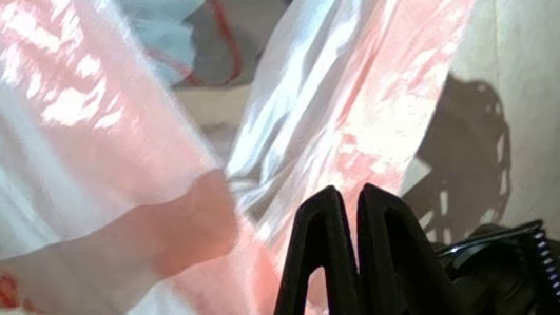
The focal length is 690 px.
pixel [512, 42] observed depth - 834 millimeters
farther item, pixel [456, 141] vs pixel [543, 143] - pixel [543, 143]
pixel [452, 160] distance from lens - 807 millimeters
